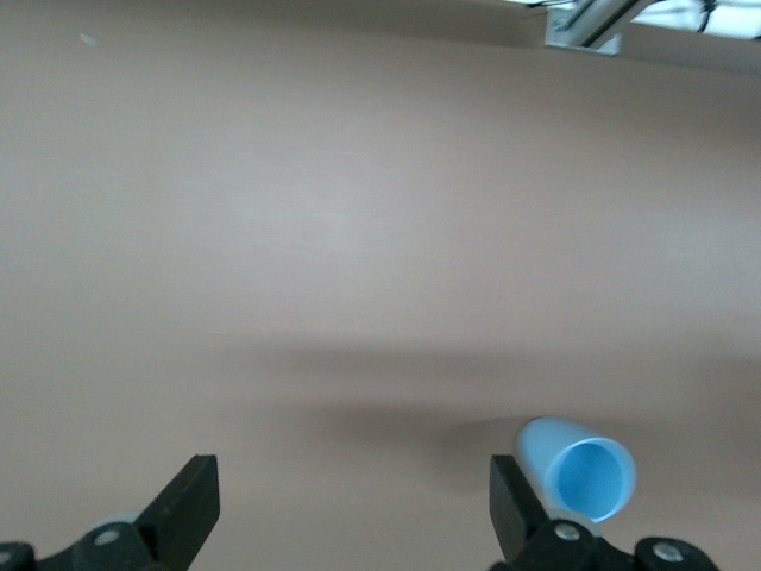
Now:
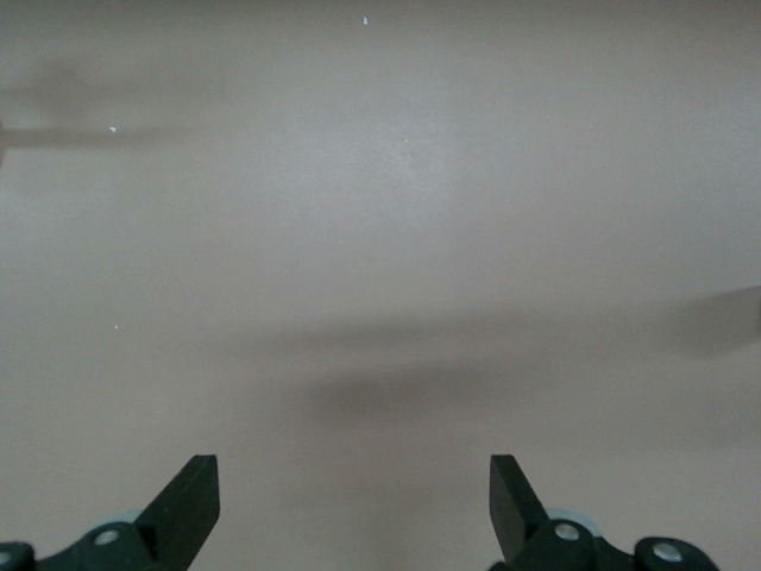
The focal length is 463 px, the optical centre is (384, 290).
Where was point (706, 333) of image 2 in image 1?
[452, 466]
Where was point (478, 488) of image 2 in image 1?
out of view
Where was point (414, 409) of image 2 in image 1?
[91, 517]
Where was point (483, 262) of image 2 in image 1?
[196, 349]
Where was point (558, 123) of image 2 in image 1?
[300, 203]
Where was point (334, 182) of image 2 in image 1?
[22, 228]
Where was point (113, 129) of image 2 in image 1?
out of view
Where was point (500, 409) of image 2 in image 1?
hidden
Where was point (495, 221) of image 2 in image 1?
[215, 304]
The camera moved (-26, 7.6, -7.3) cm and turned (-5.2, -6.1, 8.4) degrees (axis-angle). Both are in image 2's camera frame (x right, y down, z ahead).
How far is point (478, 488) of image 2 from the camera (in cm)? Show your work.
In image 1: out of view, so can't triangulate
Estimated depth ≈ 62.0 cm
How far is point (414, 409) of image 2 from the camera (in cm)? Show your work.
In image 1: (91, 517)
Lens distortion: small
Corrected for the turn = (91, 517) rotated by (5.2, 6.1, -8.4) degrees = (195, 489)
Parallax in x = 195 - 414 = -219 px
Pixels from centre = 195 - 384 = -189 px
Depth = (focal length · move right - pixels from centre · move ahead) / parallax = (463 · (-26) - (-189) · (-7.3)) / (-219) = (-12038 - 1379.7) / (-219) = -13417.7 / (-219) = 61.3 cm
